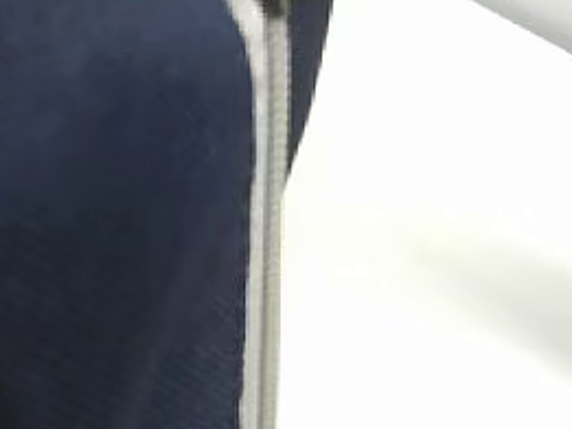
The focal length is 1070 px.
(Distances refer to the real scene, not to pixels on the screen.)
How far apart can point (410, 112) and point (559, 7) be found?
173mm

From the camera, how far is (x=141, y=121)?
10.8 cm

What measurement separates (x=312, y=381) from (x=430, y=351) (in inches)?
2.24

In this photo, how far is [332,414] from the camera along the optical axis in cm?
36.0

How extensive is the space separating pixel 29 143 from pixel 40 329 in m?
0.018

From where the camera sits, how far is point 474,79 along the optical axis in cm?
57.2

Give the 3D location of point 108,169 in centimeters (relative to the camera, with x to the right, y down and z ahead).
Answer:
(-1.8, -0.5, 10.6)

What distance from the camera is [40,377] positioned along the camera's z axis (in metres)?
0.104

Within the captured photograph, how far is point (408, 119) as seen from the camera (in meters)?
0.518

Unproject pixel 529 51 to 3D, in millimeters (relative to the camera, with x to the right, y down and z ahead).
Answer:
(131, -88, 620)

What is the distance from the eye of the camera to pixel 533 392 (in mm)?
408

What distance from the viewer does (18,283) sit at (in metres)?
0.100

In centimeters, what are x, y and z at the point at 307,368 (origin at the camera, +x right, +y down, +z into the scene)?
(0.8, 5.3, 37.1)

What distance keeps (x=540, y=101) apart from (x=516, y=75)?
0.023m

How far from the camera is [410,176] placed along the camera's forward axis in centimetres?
48.3

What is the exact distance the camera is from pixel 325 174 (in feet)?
1.507

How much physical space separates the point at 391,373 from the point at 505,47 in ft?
0.923

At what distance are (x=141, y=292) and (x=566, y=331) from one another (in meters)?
0.356
